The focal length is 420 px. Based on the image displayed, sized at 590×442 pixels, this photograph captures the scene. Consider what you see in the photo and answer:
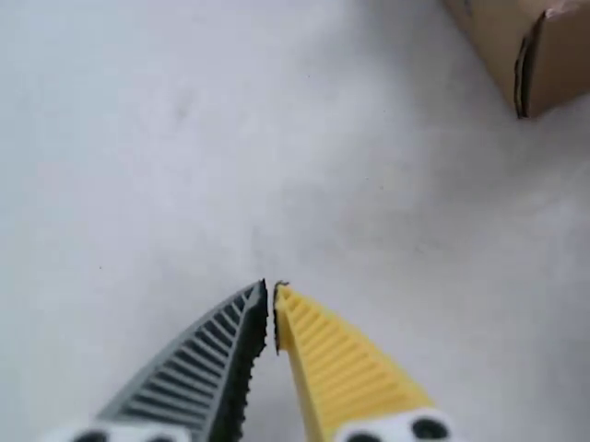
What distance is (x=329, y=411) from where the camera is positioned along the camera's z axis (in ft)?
0.276

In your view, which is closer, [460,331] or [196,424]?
[196,424]

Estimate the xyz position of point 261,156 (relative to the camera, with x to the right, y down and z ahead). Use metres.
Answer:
(-0.019, -0.035, 0.222)

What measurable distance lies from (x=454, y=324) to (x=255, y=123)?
0.146m

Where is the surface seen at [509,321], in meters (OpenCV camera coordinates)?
(0.076, 0.036, 0.149)

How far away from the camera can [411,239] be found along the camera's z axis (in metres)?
0.174

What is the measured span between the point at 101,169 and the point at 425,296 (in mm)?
216

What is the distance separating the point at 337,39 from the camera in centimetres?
23.2

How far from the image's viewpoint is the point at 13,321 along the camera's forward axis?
249 millimetres

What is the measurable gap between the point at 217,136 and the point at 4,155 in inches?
7.93

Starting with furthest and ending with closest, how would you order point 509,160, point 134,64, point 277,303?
point 134,64, point 509,160, point 277,303

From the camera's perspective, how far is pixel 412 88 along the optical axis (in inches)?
7.91

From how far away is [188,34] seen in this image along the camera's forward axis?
289 millimetres

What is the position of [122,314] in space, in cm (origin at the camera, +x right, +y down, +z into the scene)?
(-9.1, 4.8, 21.8)

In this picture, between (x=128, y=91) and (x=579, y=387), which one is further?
(x=128, y=91)

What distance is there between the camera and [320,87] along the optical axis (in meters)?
0.224

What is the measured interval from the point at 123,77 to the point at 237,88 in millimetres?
105

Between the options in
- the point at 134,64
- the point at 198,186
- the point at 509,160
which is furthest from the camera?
the point at 134,64

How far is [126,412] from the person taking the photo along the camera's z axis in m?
0.082

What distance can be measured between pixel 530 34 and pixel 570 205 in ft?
0.211

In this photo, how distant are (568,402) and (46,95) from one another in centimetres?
38.6

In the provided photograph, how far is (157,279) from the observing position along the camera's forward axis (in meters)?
0.218

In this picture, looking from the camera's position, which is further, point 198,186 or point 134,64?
point 134,64
